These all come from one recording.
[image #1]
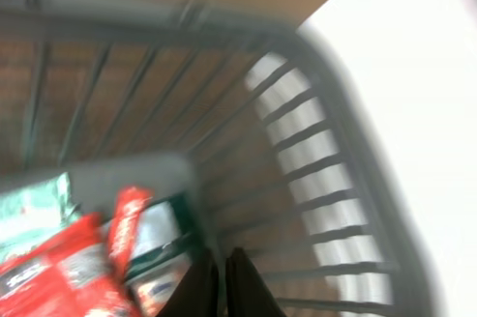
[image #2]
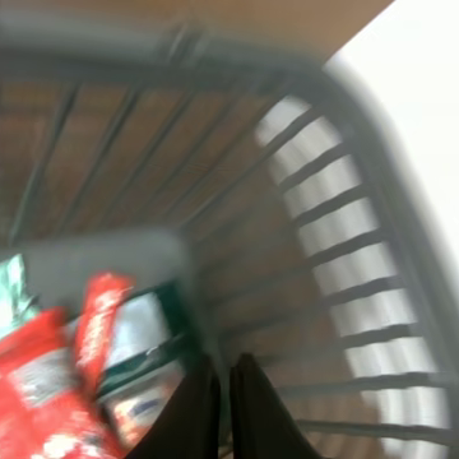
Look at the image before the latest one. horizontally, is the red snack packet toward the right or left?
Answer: left
